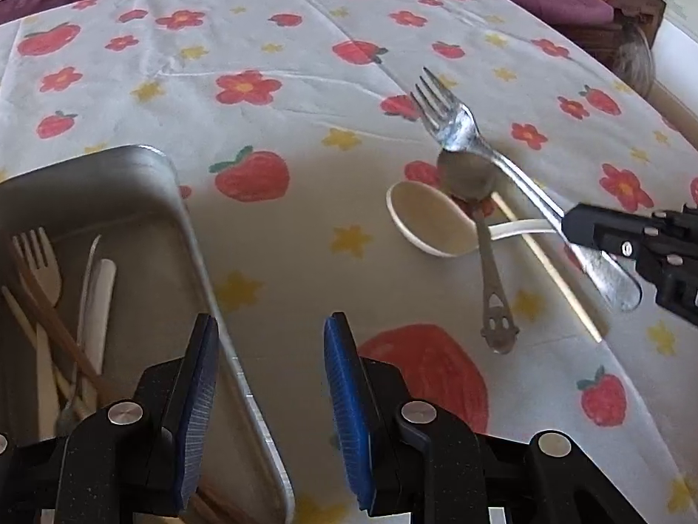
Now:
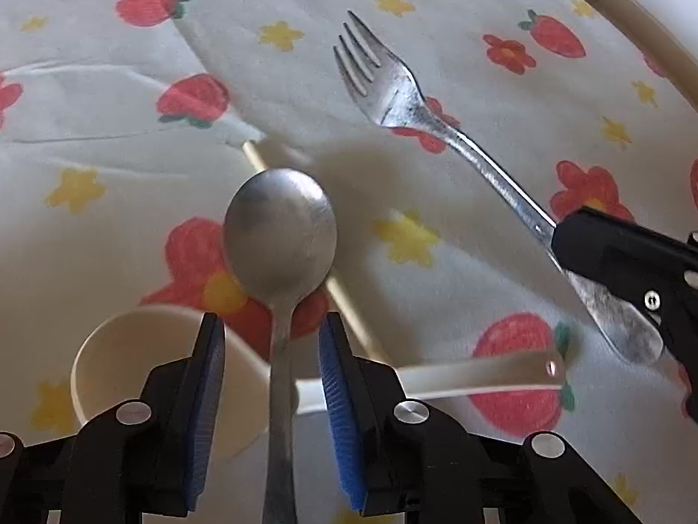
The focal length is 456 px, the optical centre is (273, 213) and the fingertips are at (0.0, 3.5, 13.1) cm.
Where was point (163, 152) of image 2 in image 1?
[394, 129]
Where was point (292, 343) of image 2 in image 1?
[482, 216]
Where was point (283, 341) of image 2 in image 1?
[478, 215]
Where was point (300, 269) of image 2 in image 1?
[480, 184]
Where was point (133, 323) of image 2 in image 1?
[411, 186]
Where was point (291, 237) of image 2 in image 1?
[474, 171]
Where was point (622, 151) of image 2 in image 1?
[643, 166]
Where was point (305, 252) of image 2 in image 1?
[481, 178]
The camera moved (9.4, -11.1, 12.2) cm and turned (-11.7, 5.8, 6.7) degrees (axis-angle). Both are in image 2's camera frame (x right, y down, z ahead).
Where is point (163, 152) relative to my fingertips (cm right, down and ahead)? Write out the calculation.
Same point in image 1: (394, 129)
Lens distortion: small
With the camera's turn undone = (394, 129) rotated by (11.7, -5.8, -6.7) degrees = (335, 19)
Disparity in x = 335 - 163 = 172 px
Pixels from centre = 335 - 273 = 62 px
Depth = (focal length * move right - pixels from centre * move ahead) / disparity = (456 * 9.4 - 62 * 12.2) / 172 = (4286.4 - 756.4) / 172 = 3530 / 172 = 20.5 cm
Right of the camera ≈ -5.1 cm
Down from the camera ≈ -2.8 cm
Offset = (right, down, depth) - fingertips = (-5.1, -2.8, 20.5) - (0.0, 3.5, 13.1) = (-5.1, -6.3, 7.4) cm
Between the fingers? no
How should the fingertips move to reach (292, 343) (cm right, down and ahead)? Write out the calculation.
Same point in image 1: (482, 216)
Lens distortion: noticeable, but triangulation still works here
With the camera's turn undone = (482, 216) rotated by (11.7, -5.8, -6.7) degrees = (426, 102)
Disparity in y = 102 - 343 = -241 px
Pixels from centre = 102 - 213 = -111 px
Depth = (focal length * move down - pixels from centre * move ahead) / disparity = (456 * (-11.1) - (-111) * 12.2) / (-241) = (-5061.6 - (-1354.2)) / (-241) = -3707.4 / (-241) = 15.4 cm
Right of the camera = (x - centre x) * depth / focal length = (292 - 273) * 15.4 / 456 = 0.6 cm
Down from the camera = (y - centre y) * depth / focal length = (343 - 213) * 15.4 / 456 = 4.4 cm
Offset = (right, down, depth) - fingertips = (0.6, 4.4, 15.4) - (0.0, 3.5, 13.1) = (0.6, 0.9, 2.3) cm
Between the fingers? no
